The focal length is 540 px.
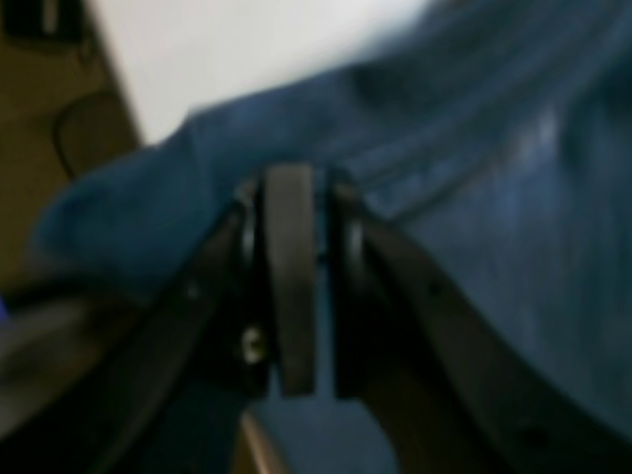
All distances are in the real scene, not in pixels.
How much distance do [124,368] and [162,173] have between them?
3.09 inches

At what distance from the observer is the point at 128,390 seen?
6.3 cm

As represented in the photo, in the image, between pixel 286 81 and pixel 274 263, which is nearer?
pixel 274 263

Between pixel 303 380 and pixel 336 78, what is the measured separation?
0.082 m

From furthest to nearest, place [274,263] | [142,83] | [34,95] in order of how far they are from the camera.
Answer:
[34,95] → [142,83] → [274,263]

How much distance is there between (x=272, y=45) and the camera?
0.477ft

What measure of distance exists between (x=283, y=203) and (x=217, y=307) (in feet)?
0.089

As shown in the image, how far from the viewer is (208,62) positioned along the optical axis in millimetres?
145

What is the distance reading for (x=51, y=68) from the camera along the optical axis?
85.4 centimetres

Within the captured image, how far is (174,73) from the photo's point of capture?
0.144 metres

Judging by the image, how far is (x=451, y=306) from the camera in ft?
0.247

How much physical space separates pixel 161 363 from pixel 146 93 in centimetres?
9.7

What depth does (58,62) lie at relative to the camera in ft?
2.801

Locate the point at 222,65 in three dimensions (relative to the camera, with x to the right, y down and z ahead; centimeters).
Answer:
(-2.5, -4.5, 14.5)

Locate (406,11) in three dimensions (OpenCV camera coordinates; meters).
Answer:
(0.024, -0.061, 0.148)

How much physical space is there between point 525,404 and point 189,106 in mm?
115

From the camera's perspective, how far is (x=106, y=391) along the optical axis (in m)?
0.063

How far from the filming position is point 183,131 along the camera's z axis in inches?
5.55

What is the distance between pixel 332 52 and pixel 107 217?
0.238 ft

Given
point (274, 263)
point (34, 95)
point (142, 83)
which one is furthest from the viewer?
point (34, 95)

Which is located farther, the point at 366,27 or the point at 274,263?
the point at 366,27

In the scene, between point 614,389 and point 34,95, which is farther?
point 34,95

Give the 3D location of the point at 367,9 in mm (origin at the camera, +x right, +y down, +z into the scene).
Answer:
(14, -61, 146)
